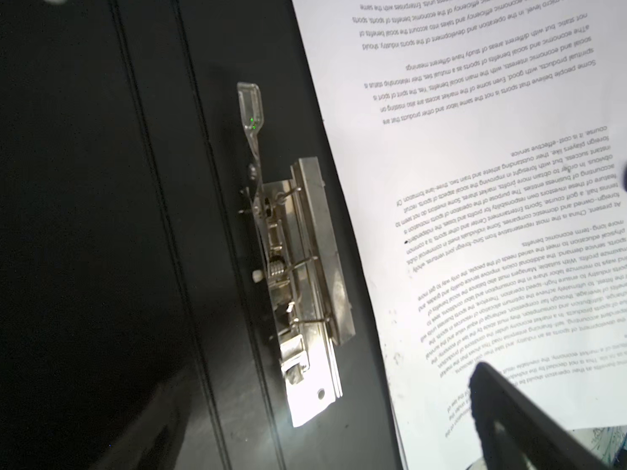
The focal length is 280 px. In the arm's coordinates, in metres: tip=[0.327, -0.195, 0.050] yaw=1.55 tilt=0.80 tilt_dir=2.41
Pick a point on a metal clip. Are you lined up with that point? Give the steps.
Metal clip: at (289, 211)
Where the gripper would land if lowered vertically: (285, 352)
Offset right in the image ≈ -0.002 m
Offset up in the image ≈ 0.056 m
Image right, in the arm's axes = (cos(yaw), sin(yaw)) = (cos(1.55), sin(1.55)) = (0.021, 1.000)
Image up, in the arm's axes = (-sin(yaw), cos(yaw)) = (-1.000, 0.021)
Move = offset right · image right + offset up · image up = -0.002 · (0.021, 1.000) + 0.056 · (-1.000, 0.021) = (-0.056, -0.001) m
Goal = tip + move = (0.327, -0.195) + (-0.056, -0.001) = (0.271, -0.196) m
Length of the move = √((-0.056)² + (-0.001)²) = 0.056 m
Lined up (within 0.02 m)? 0.056 ≥ 0.02, so no
